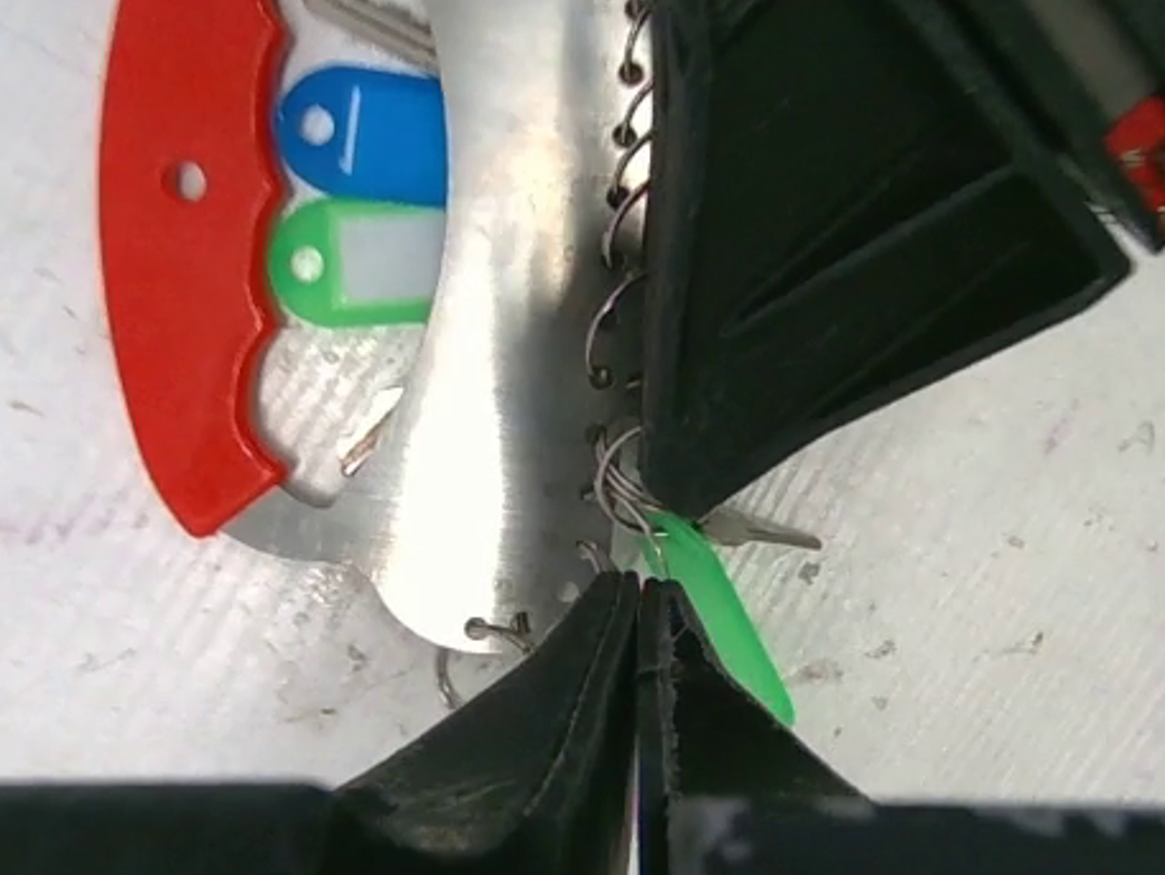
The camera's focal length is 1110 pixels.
1. Seen from the wrist camera, is moving the green tag near column 674, row 547 toward the blue tag near column 358, row 121 a move to the right or to the left?
Options: left | right
left
2. In terms of width, is the blue tag near column 358, row 121 larger than 4.9cm?
Options: Yes | No
No
3. Tell me whether the blue tag near column 358, row 121 needs to go down or up in the image to reach the green tag near column 674, row 547.
Options: down | up
down
